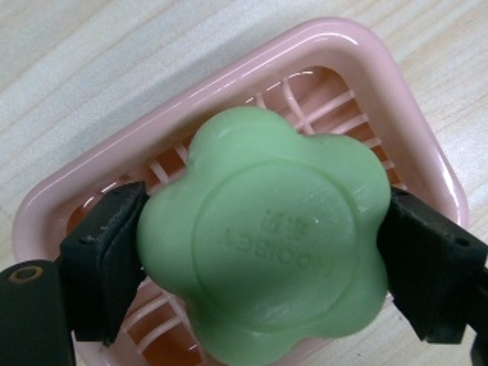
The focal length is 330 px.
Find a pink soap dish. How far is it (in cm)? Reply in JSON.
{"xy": [324, 77], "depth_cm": 11.2}
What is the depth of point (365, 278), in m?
0.074
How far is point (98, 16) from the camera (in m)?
0.119
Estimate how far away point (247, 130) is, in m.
0.071
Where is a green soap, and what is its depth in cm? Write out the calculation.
Pixel: (258, 229)
Endpoints: (139, 232), (374, 239)
Size in the image = sqrt((374 - 139)^2 + (239 - 232)^2) = 235 px
Physical size ≈ 5.3 cm
Depth = focal length * physical size / size in the image = 330 * 5.3 / 235 = 7.4 cm
